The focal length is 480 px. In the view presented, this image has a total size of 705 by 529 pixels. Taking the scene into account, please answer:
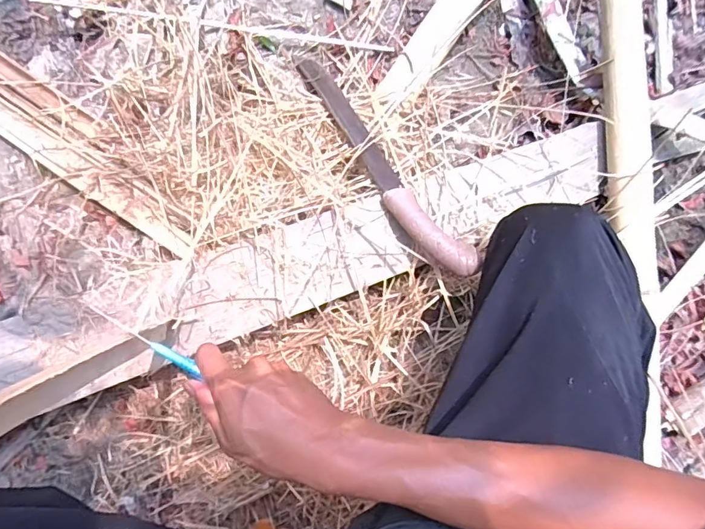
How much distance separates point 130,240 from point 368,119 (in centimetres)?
36.2

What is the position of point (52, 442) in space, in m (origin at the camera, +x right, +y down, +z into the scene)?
(-0.385, 0.228, 0.617)

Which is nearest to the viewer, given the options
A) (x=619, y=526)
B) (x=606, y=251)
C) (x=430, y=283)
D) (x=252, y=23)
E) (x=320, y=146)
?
(x=619, y=526)

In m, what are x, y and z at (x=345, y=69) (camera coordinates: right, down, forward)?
(-0.010, -0.286, 0.703)

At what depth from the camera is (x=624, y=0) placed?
0.60 m

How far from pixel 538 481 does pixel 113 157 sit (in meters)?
0.60

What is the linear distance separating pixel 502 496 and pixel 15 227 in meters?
0.70

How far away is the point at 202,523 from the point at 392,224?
1.545ft

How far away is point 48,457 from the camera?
2.031ft

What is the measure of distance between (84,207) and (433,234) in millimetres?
479

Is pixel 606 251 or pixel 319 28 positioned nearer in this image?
pixel 606 251

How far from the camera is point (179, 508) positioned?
0.65m

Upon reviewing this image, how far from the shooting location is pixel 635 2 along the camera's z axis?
59.7 cm

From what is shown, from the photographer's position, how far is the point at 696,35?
2.429ft

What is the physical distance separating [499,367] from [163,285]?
0.36 m

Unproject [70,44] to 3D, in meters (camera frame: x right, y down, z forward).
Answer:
(-0.418, -0.327, 0.712)

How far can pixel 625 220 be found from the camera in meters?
0.58

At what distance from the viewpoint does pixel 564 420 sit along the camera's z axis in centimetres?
37.1

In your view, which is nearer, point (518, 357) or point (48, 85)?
point (518, 357)

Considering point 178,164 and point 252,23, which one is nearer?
point 178,164

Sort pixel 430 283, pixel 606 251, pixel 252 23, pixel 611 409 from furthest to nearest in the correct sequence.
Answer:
pixel 252 23, pixel 430 283, pixel 606 251, pixel 611 409

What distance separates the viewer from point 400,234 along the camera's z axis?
1.843 ft

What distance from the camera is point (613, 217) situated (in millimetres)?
585
